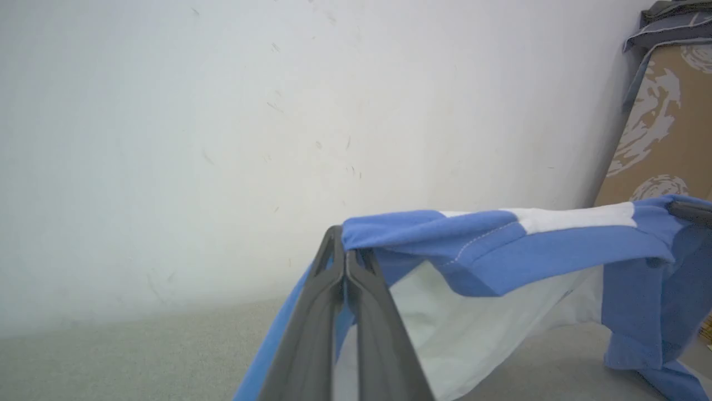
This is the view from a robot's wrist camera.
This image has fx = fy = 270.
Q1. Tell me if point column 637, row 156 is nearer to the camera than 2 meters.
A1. Yes.

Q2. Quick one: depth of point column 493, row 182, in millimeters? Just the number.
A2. 720

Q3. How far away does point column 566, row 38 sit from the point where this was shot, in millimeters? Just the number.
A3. 642

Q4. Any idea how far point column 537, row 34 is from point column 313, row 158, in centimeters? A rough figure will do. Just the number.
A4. 59

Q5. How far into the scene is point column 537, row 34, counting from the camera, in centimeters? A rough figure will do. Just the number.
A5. 61

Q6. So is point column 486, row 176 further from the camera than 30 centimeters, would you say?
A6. Yes.

